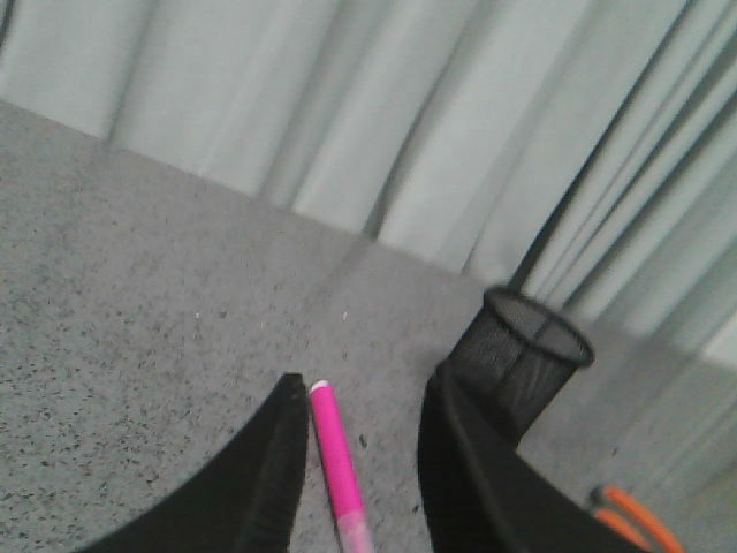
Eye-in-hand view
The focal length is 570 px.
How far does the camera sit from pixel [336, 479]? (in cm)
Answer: That's 31.0 cm.
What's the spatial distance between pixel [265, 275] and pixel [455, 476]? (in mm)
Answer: It comes to 406 mm.
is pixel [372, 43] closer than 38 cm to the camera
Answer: Nope
